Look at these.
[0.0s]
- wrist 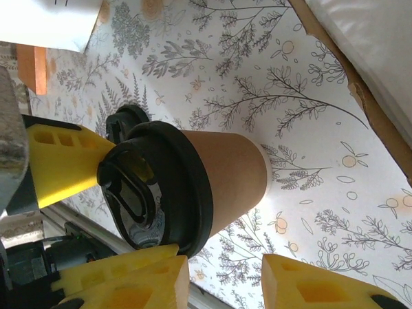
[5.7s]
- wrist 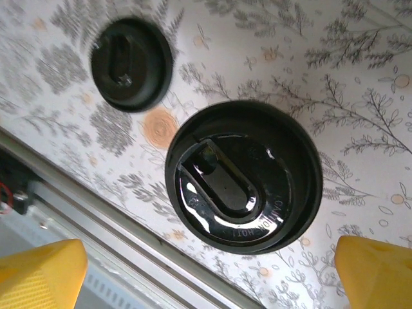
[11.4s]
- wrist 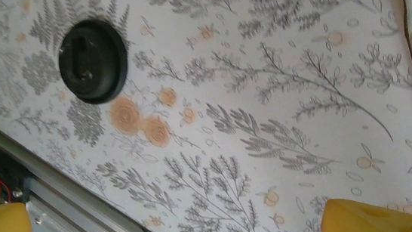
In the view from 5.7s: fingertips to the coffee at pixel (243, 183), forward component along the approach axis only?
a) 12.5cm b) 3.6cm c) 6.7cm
b
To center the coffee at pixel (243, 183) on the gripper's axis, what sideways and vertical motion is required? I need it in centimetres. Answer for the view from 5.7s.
1.7cm to the right / 0.7cm up.
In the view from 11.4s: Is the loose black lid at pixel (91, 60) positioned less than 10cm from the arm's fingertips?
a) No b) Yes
a
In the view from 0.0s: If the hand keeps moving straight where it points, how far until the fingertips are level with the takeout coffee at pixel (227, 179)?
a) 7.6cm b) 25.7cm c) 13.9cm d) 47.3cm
a
